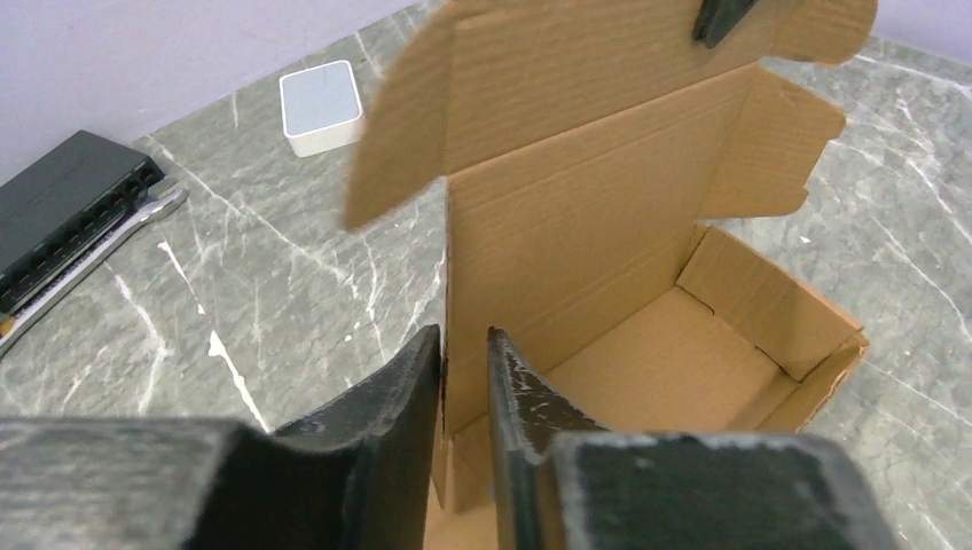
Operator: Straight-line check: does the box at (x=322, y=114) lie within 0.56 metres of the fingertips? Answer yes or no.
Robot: yes
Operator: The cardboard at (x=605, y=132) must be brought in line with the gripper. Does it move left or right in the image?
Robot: left
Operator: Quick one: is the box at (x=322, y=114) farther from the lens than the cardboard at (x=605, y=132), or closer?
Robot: farther
